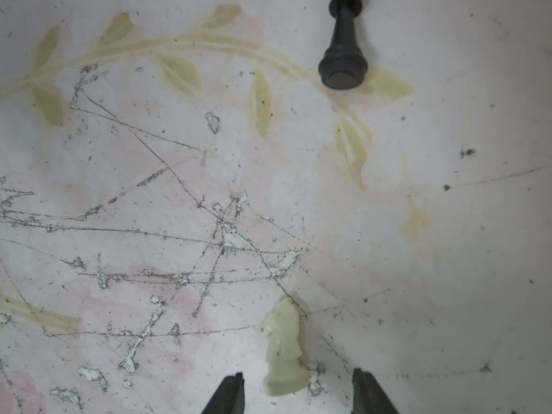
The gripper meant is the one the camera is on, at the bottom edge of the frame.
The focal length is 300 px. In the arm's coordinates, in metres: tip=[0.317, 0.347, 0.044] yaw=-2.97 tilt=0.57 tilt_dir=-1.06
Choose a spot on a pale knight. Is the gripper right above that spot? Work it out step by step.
Pale knight: at (284, 352)
Where the gripper would land: (306, 365)
Gap right in the image ~ -0.007 m
Gap up in the image ~ 0.004 m
Image right, in the arm's axes = (cos(yaw), sin(yaw)) = (cos(-2.97), sin(-2.97)) = (-0.985, -0.171)
Image up, in the arm's axes = (-sin(yaw), cos(yaw)) = (0.171, -0.985)
Move = gap right * image right + gap up * image up = -0.007 * (-0.985, -0.171) + 0.004 * (0.171, -0.985) = (0.008, -0.003) m
Goal = tip + move = (0.317, 0.347) + (0.008, -0.003) = (0.325, 0.344) m
Distance to move = sqrt(0.008**2 + (-0.003)**2) = 0.009 m
Lined up (within 0.02 m)? 0.009 < 0.02, so yes
